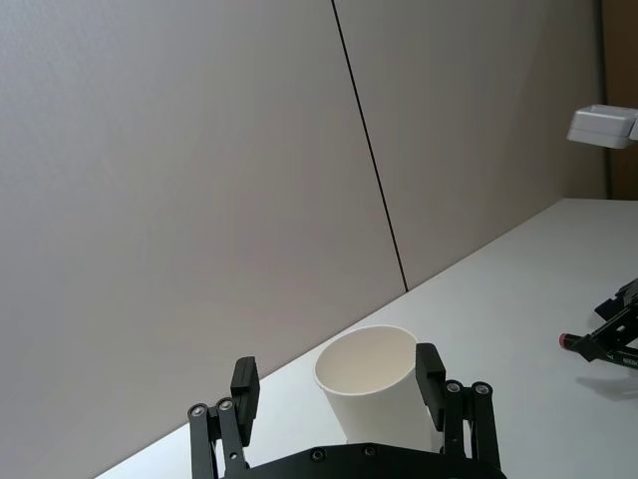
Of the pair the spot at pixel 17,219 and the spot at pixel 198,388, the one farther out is the spot at pixel 198,388.
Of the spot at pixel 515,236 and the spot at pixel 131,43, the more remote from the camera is the spot at pixel 515,236.
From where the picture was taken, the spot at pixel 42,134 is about 0.368 meters away.
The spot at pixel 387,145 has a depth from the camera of 0.571 meters.
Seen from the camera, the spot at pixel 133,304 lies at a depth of 0.428 meters.
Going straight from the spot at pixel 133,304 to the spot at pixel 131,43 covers 0.274 meters.
